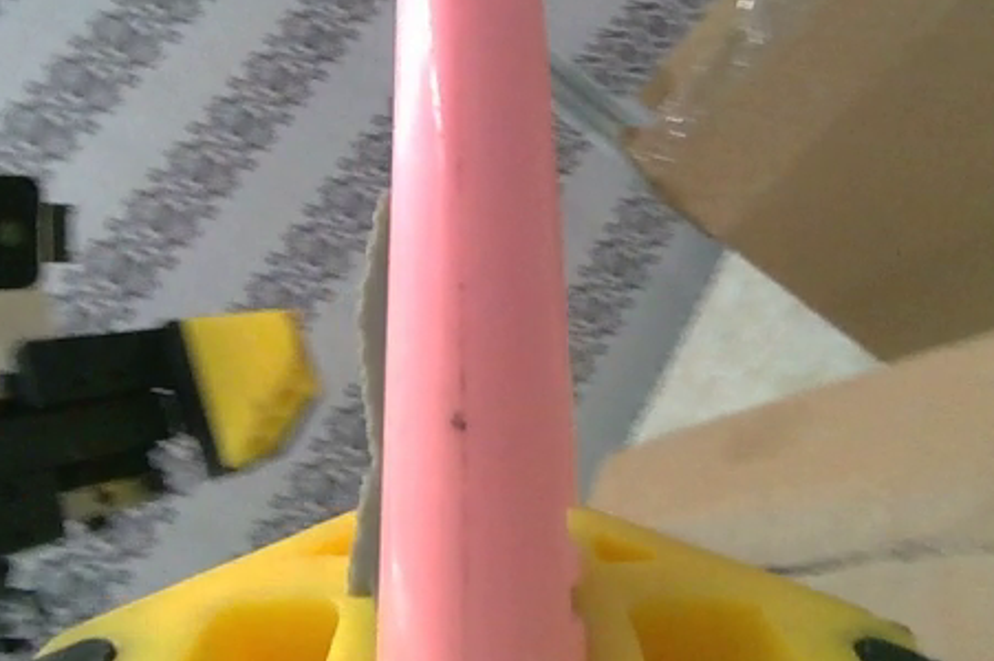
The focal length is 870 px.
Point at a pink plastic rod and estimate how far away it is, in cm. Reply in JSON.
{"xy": [477, 629], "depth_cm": 5.2}
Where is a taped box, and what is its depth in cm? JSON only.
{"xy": [917, 113], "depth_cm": 40.9}
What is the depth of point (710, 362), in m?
0.767
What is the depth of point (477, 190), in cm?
6.1
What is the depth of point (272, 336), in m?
0.296
